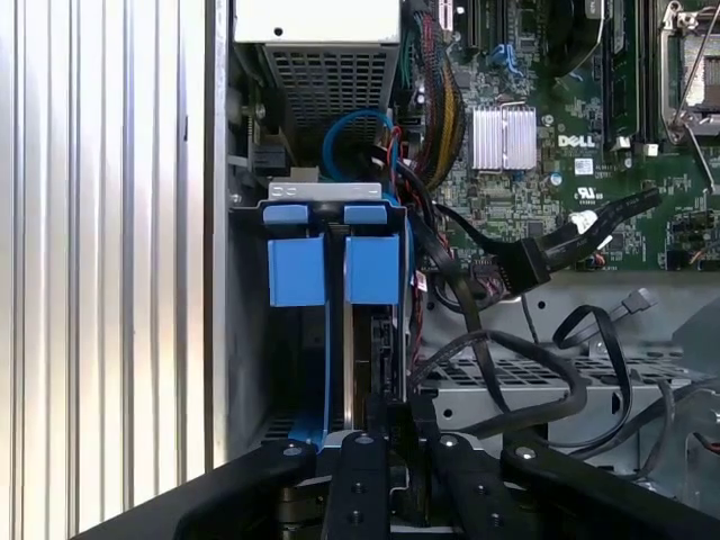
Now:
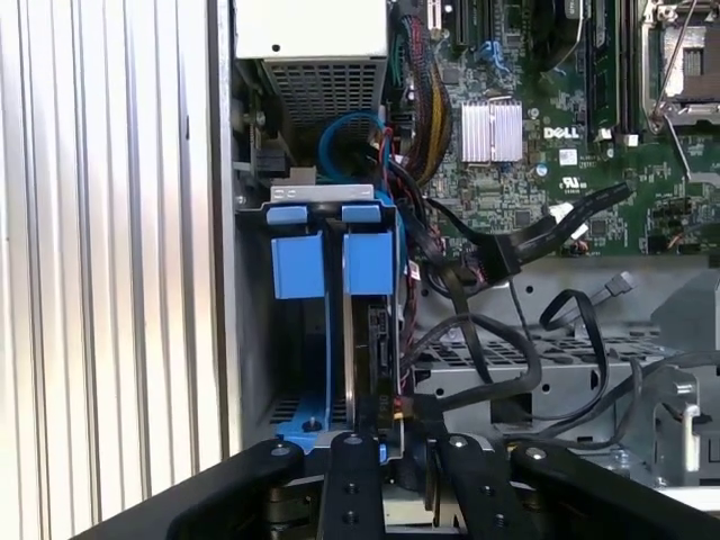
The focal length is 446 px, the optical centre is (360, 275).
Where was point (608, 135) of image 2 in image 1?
[626, 144]
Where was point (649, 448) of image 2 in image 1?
[680, 482]
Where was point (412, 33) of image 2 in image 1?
[424, 29]
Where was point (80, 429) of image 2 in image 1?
[60, 444]
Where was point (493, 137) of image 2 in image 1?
[505, 144]
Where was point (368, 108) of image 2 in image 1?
[375, 105]
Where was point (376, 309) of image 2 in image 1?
[380, 321]
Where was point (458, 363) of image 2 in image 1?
[467, 382]
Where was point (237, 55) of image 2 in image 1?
[236, 39]
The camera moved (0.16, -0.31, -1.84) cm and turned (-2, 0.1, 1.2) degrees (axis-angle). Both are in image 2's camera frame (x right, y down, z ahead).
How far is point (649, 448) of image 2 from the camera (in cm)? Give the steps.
In image 1: (680, 482)
Lens distortion: small
Corrected for the turn = (680, 482) rotated by (2, -0.1, -1.2) degrees = (678, 457)
Shift in x = 678 − 649 = 29 px
Pixels from centre = 678 − 360 = 318 px
Depth = (focal length × move right − pixels from centre × move ahead) ÷ shift = (446 × 0.16 − 318 × (-1.84)) ÷ 29 = (71.36 − (-585.12)) ÷ 29 = 656.48 ÷ 29 = 22.6 cm
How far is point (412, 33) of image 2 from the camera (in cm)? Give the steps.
In image 1: (424, 29)
Lens distortion: small
Corrected for the turn = (424, 29) rotated by (2, -0.1, -1.2) degrees = (419, 7)
Shift in y = 7 − 33 = -26 px
Pixels from centre = 7 − 275 = -268 px
Depth = (focal length × move down − pixels from centre × move ahead) ÷ shift = (446 × (-0.31) − (-268) × (-1.84)) ÷ (-26) = (-138.26 − 493.12) ÷ (-26) = -631.38 ÷ (-26) = 24.3 cm
